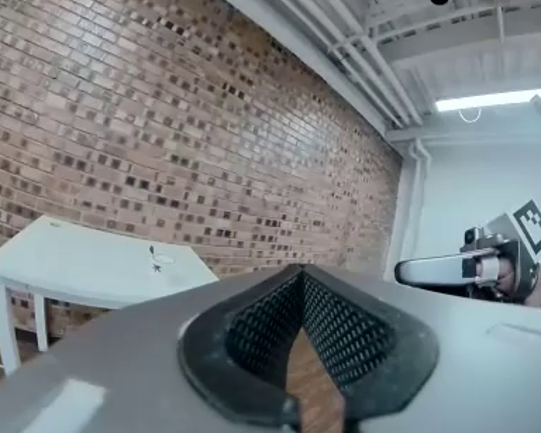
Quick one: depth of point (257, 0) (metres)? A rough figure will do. 1.10
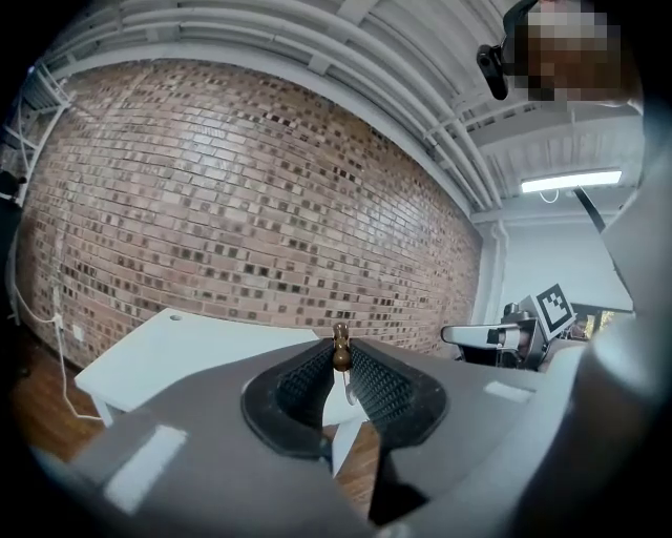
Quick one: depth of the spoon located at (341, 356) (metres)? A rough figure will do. 0.10
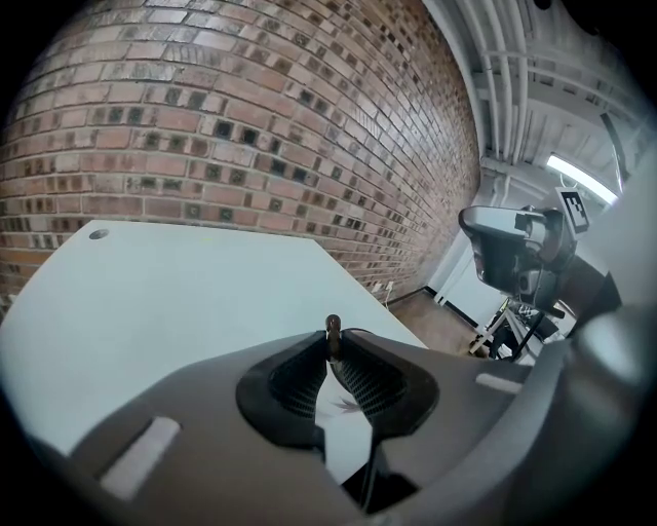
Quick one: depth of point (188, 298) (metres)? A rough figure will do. 0.20
